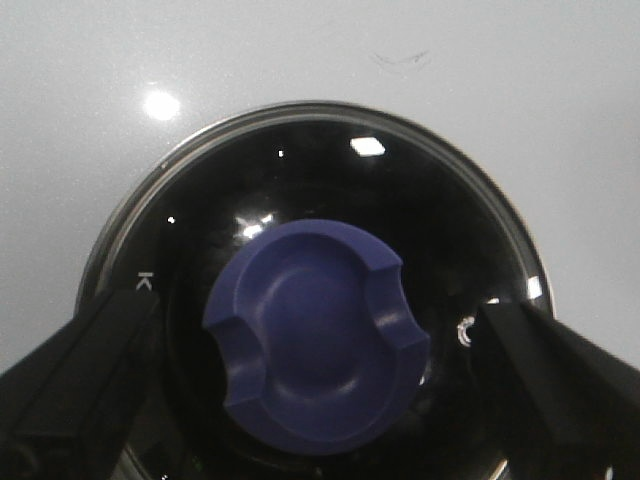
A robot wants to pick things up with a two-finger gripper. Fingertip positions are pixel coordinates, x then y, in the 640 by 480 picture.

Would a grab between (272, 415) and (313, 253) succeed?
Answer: No

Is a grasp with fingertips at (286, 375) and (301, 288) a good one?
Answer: No

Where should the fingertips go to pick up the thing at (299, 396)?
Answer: [[202, 402], [424, 271]]

